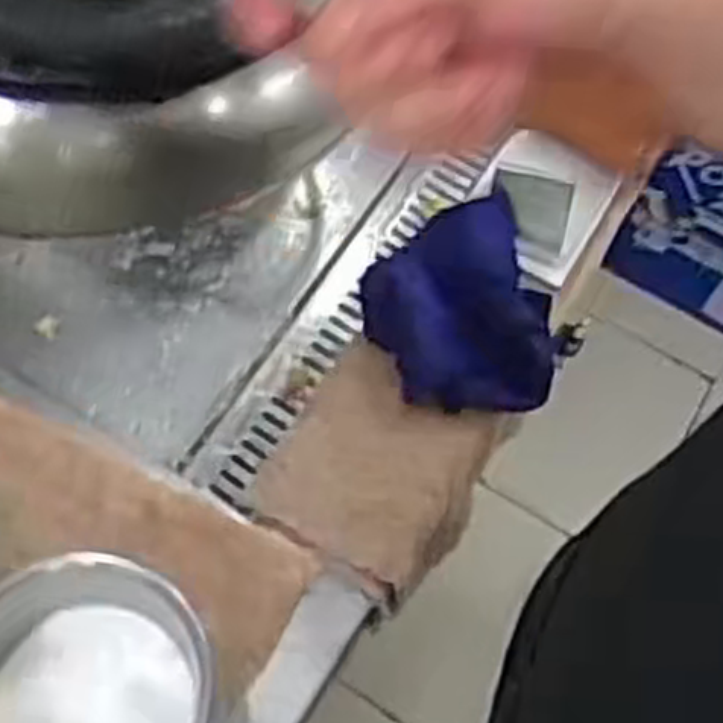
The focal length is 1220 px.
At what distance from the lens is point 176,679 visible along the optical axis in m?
0.63

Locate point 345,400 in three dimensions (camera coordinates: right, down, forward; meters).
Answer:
(-0.010, 0.022, 0.712)

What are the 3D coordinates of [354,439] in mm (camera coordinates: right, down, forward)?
(-5, 44, 707)

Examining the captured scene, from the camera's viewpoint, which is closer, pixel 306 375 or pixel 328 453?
pixel 328 453

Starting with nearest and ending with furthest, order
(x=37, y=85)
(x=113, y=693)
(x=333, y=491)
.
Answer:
(x=113, y=693) < (x=333, y=491) < (x=37, y=85)

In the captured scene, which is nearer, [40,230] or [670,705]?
[670,705]

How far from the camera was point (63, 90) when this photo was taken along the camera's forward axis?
77.3 centimetres

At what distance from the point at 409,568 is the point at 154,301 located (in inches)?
10.44

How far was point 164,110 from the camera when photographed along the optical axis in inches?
31.44

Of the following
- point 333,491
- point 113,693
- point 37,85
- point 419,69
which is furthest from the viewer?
point 37,85

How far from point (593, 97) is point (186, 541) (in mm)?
360

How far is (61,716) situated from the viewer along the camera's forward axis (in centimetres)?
60.5

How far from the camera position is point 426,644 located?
1.41 m

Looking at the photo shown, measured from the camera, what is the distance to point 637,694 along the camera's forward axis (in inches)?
20.51

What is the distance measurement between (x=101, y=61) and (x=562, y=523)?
906 millimetres

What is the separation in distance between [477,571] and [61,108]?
84.6cm

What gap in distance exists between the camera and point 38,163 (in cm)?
79.7

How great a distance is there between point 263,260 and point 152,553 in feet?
0.83

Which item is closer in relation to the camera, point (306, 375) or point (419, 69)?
point (419, 69)

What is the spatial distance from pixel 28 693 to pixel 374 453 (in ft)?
0.75

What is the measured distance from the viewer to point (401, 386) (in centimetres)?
72.8

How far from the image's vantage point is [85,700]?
0.61 metres

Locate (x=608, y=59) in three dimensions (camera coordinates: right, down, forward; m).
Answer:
(0.083, -0.102, 0.412)
